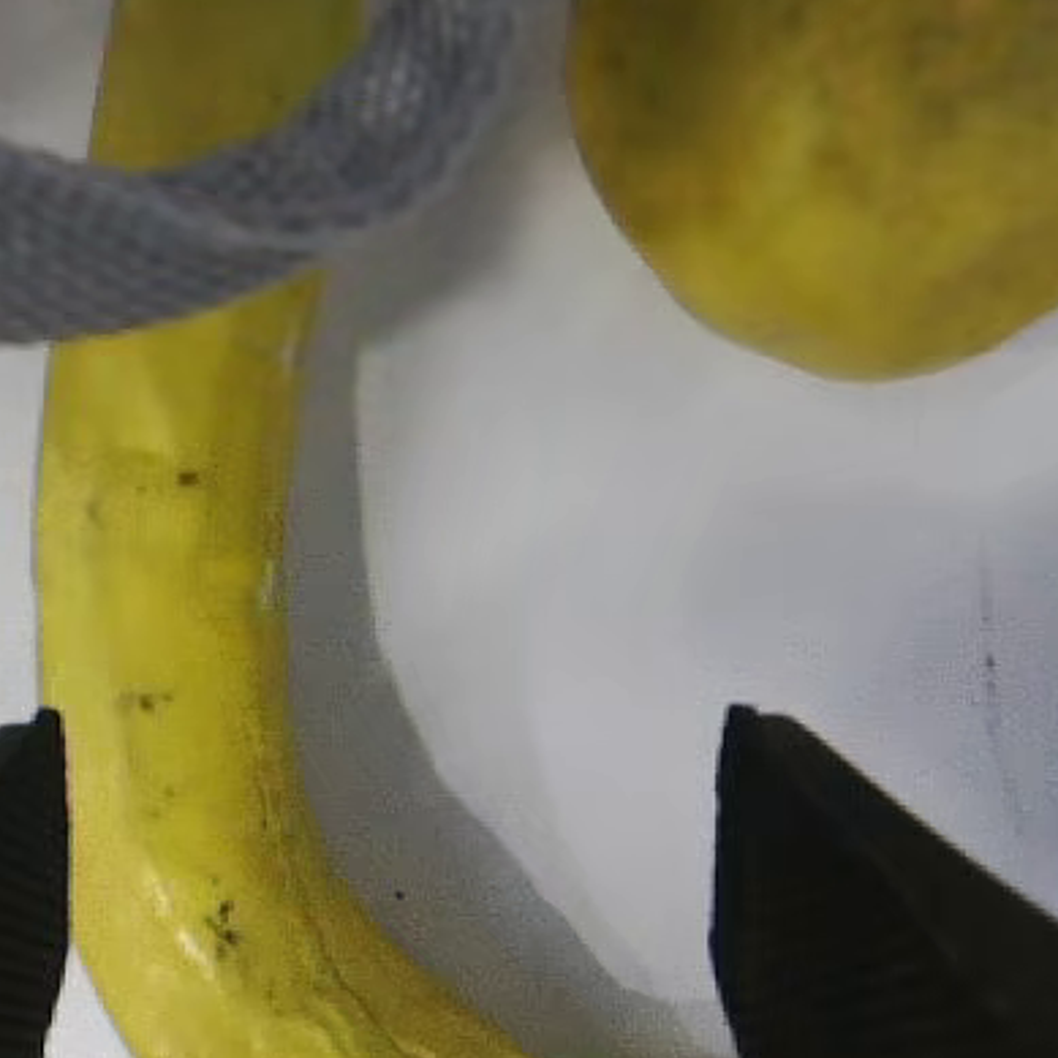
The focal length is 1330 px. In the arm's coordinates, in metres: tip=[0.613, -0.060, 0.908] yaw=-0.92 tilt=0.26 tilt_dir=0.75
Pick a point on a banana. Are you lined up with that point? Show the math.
Banana: pixel (189, 711)
Spot straight below the gripper: (390, 583)
Error right in the picture ≈ -0.027 m
Error up in the picture ≈ -0.009 m
Picture right, in the arm's axes = (cos(yaw), sin(yaw)) = (cos(-0.92), sin(-0.92)) = (0.606, -0.796)
Picture up, in the arm's axes = (-sin(yaw), cos(yaw)) = (0.796, 0.606)
Move = error right × picture right + error up × picture up = -0.027 × (0.606, -0.796) + (-0.009) × (0.796, 0.606) = (-0.024, 0.016) m
Target = tip + move = (0.613, -0.060) + (-0.024, 0.016) = (0.589, -0.044) m
Distance to move = √((-0.024)² + 0.016²) = 0.029 m
Lined up (within 0.02 m)? 0.029 ≥ 0.02, so no
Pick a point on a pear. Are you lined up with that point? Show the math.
Pear: pixel (882, 142)
Spot straight below the gripper: (390, 583)
Error right in the picture ≈ 0.054 m
Error up in the picture ≈ 0.062 m
Picture right, in the arm's axes = (cos(yaw), sin(yaw)) = (cos(-0.92), sin(-0.92)) = (0.606, -0.796)
Picture up, in the arm's axes = (-sin(yaw), cos(yaw)) = (0.796, 0.606)
Move = error right × picture right + error up × picture up = 0.054 × (0.606, -0.796) + 0.062 × (0.796, 0.606) = (0.082, -0.005) m
Target = tip + move = (0.613, -0.060) + (0.082, -0.005) = (0.695, -0.065) m
Distance to move = √(0.082² + (-0.005)²) = 0.082 m
Lined up (within 0.02 m)? 0.082 ≥ 0.02, so no
